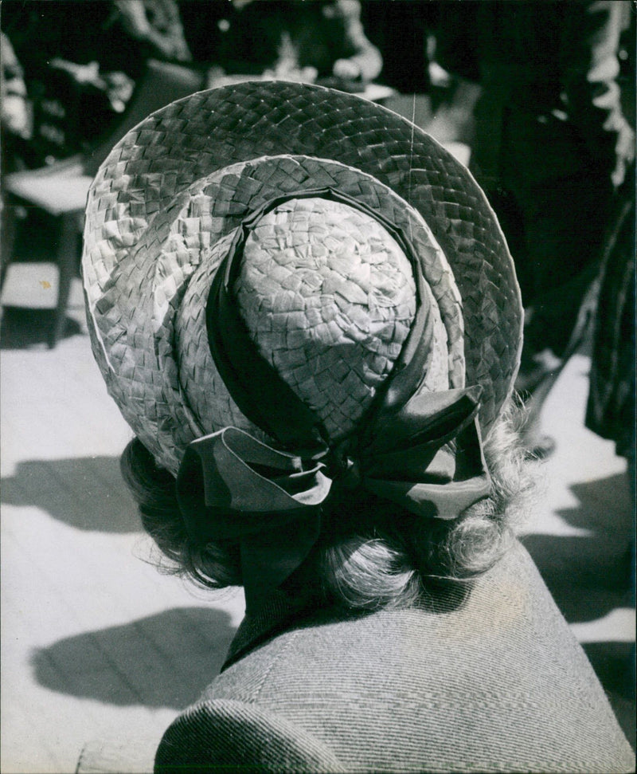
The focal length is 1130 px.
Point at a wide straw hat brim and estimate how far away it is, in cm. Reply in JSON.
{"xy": [232, 158], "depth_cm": 90.2}
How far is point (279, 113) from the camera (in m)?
0.896
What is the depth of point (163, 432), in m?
0.819
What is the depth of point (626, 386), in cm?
121.9
